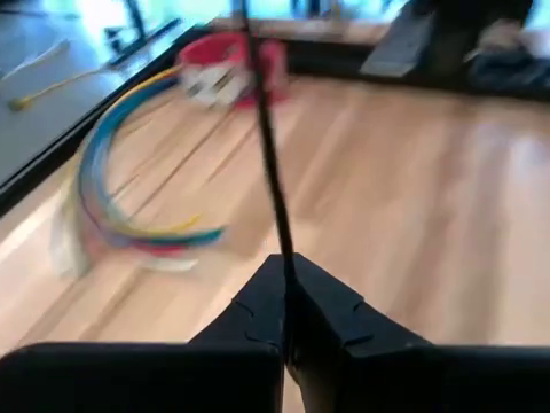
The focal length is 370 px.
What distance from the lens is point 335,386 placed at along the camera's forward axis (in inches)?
2.40

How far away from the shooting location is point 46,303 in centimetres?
29.0

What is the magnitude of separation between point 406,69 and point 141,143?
0.315m

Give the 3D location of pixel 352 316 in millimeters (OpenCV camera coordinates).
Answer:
(14, 20, 68)

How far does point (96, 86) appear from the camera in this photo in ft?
8.018

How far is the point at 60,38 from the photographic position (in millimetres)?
3139

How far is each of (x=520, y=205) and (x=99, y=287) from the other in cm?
35.0

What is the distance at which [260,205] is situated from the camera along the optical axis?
342mm

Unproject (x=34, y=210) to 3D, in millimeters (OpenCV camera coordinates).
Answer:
(-254, 4, 369)

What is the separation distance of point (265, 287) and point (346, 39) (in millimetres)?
507

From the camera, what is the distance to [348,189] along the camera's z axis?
345 mm

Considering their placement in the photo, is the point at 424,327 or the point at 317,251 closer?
the point at 424,327

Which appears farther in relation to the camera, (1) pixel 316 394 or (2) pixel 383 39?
(2) pixel 383 39

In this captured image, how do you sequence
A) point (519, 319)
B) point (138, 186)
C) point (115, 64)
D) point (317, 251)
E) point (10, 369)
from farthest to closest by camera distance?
point (115, 64) → point (138, 186) → point (317, 251) → point (519, 319) → point (10, 369)

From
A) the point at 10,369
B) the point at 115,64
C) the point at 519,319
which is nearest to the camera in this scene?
the point at 10,369

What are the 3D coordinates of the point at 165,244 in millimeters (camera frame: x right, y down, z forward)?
(-95, 33, 315)

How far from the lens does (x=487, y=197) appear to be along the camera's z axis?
1.057ft

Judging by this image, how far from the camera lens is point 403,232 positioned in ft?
1.005

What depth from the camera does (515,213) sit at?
30.8 cm

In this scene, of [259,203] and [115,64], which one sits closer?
[259,203]

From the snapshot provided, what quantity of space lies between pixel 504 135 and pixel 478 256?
15.2 cm

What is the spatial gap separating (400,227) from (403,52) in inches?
9.81

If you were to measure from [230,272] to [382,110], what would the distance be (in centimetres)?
25.4
